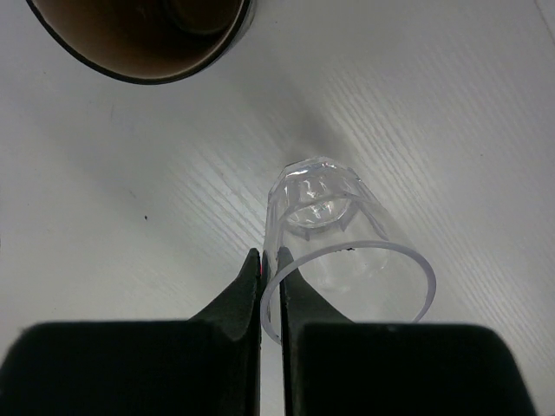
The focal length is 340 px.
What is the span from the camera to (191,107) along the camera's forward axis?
0.600 feet

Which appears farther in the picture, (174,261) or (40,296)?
(40,296)

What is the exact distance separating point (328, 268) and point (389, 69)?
132 mm

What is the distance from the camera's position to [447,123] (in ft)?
0.584

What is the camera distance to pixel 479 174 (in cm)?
18.9

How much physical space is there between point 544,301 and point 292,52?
0.749 ft

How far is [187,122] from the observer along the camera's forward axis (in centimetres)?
18.6

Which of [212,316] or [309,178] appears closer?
[212,316]

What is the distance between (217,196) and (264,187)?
0.029m

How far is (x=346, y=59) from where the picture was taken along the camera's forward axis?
0.551ft

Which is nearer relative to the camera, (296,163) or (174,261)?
(296,163)

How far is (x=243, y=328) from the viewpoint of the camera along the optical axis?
0.068 metres

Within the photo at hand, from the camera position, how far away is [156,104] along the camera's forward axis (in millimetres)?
183

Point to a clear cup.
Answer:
(334, 229)

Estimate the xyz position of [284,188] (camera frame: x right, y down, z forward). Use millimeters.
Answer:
(5, -12, 195)

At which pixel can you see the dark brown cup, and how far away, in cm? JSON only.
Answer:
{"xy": [143, 35], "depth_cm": 13.1}

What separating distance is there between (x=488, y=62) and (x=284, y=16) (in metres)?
0.102

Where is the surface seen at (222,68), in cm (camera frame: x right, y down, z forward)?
(-2.7, -7.2, 17.3)

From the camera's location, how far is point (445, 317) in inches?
9.24
